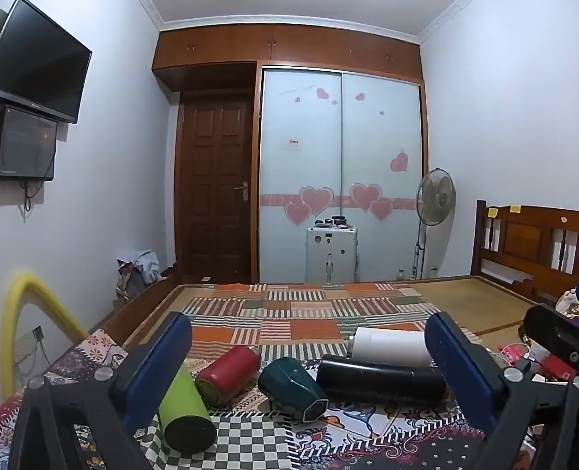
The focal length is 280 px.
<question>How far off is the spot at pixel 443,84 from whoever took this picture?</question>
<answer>About 1.86 m.</answer>
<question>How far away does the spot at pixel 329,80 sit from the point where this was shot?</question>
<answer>About 2.18 m.</answer>
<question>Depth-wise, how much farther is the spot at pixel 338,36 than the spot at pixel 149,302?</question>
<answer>About 1.02 m.</answer>
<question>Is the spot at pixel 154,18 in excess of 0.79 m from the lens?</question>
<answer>Yes.</answer>
